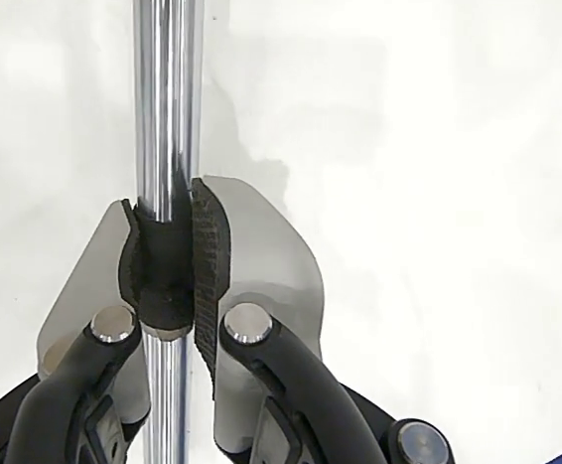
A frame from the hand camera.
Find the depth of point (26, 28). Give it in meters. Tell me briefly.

In camera coordinates, point (26, 28) has a depth of 0.126 meters.

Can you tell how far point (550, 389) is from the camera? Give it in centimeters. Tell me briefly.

The distance from the camera to point (550, 389) is 20.2 centimeters.

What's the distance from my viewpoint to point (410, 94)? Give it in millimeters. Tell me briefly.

The depth of point (410, 94) is 148 millimeters.

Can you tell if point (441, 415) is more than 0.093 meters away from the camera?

Yes

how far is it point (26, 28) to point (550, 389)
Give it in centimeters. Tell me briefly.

In the real scene, point (26, 28) and point (550, 389) are separated by 23.0 centimeters, point to point.

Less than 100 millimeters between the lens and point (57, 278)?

No

